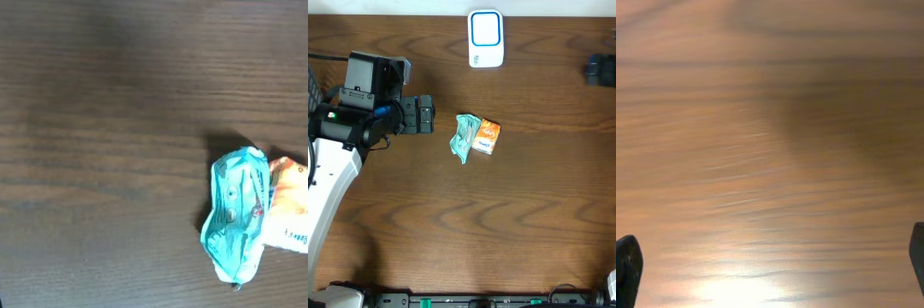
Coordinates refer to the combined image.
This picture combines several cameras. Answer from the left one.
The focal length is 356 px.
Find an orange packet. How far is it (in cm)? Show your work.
Pixel: (297, 204)
Edges: (286, 249), (302, 165)
Size in the image = √((302 − 286)² + (249 − 165)²) = 86 px
Actual size ≈ 7.2 cm
Depth = focal length × actual size / size in the image = 356 × 7.2 / 86 = 29.8 cm
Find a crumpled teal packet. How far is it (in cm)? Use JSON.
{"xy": [235, 216], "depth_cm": 29.1}
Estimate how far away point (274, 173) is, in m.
0.305
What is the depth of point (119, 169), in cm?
30.0
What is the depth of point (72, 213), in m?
0.287
